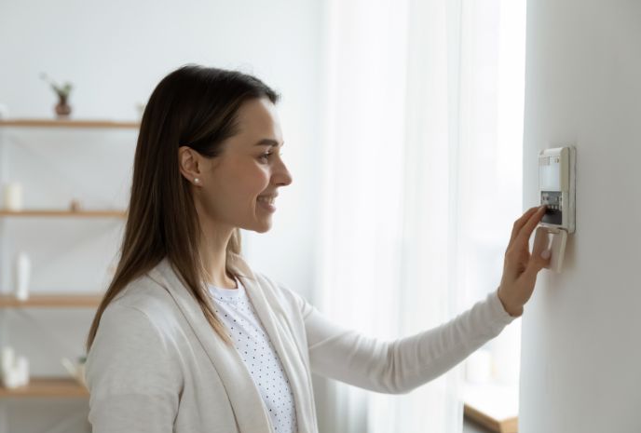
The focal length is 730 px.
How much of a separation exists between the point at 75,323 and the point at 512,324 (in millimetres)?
2220

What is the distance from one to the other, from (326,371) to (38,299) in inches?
82.4

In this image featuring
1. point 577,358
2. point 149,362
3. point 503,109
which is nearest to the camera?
point 577,358

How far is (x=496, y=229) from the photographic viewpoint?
2.24 metres

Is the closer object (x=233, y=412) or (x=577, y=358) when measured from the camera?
(x=577, y=358)

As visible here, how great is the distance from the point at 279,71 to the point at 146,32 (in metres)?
0.65

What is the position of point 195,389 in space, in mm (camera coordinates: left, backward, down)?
(200, -1162, 276)

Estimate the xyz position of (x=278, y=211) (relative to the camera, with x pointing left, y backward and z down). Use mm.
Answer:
(208, -3583, -23)

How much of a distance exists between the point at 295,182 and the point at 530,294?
8.23ft

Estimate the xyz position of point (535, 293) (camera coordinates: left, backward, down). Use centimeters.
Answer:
(-33, -113, 12)

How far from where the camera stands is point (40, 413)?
11.4 feet

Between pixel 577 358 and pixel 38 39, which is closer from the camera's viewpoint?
pixel 577 358

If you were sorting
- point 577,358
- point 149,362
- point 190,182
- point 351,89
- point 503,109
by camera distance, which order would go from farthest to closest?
1. point 351,89
2. point 503,109
3. point 190,182
4. point 149,362
5. point 577,358

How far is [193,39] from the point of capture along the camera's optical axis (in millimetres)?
3488

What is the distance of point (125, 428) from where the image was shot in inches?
41.7

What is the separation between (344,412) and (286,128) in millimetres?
1501

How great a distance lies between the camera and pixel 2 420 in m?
3.43

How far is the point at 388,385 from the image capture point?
55.8 inches

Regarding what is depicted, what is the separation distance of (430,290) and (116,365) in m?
0.78

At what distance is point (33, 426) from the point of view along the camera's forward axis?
3.47 metres

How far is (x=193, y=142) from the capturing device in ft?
4.18

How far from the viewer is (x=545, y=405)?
1.04 m

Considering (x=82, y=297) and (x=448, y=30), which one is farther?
(x=82, y=297)
